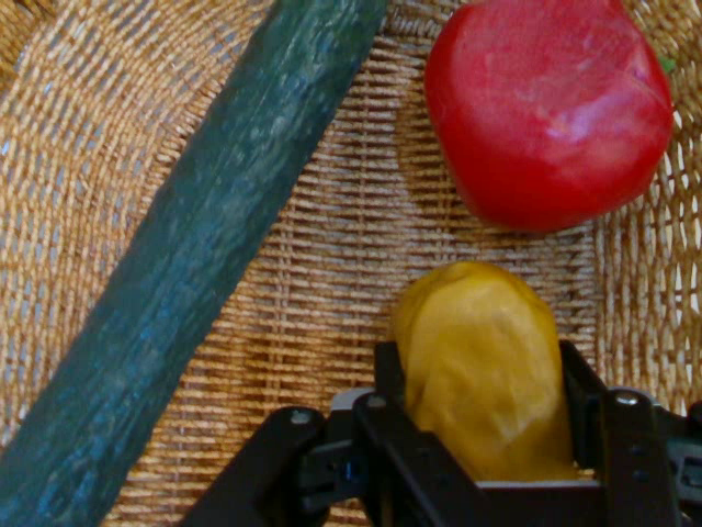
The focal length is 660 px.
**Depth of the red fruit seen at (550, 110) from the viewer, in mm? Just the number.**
185

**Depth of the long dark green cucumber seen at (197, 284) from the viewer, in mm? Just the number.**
210

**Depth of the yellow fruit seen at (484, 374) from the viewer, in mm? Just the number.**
163

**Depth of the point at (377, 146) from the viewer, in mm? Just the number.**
257

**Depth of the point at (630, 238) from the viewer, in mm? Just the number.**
229

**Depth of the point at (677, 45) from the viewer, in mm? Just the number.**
213

